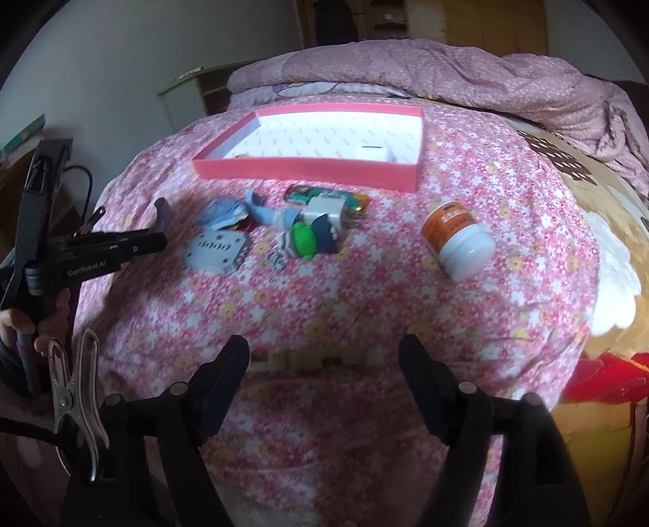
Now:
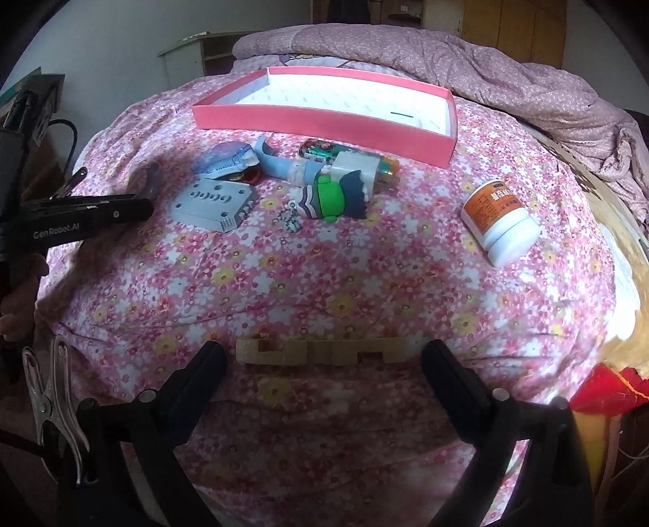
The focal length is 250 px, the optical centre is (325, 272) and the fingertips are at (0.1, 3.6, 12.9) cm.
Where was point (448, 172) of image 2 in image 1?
[417, 196]
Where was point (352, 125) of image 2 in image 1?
[326, 167]
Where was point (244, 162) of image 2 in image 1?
[236, 217]
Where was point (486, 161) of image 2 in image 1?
[457, 176]
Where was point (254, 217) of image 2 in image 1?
[248, 261]
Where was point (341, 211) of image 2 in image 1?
[315, 250]
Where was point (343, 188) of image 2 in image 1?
[314, 230]
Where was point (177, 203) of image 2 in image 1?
[188, 252]
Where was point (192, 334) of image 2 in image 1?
[204, 353]
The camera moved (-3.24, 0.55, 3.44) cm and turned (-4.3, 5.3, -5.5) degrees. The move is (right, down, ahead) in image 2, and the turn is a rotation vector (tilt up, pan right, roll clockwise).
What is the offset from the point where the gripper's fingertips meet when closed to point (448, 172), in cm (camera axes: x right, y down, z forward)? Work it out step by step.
In image 1: (417, 196)
Lens distortion: too large to triangulate
Estimated depth ~ 18.2 cm
Right of the camera ~ 10.5 cm
Down from the camera ~ -8.5 cm
From the fingertips = (right, down, depth) - fingertips = (10.5, -8.5, 18.2) - (0.1, 3.6, 12.9) = (10.4, -12.1, 5.3) cm
Between the fingers? no
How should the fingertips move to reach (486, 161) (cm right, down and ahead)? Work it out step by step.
In image 1: (457, 176)
Lens distortion: too large to triangulate
Estimated depth ~ 19.5 cm
Right of the camera ~ 16.2 cm
Down from the camera ~ -11.1 cm
From the fingertips = (right, down, depth) - fingertips = (16.2, -11.1, 19.5) - (0.1, 3.6, 12.9) = (16.1, -14.7, 6.6) cm
Between the fingers? no
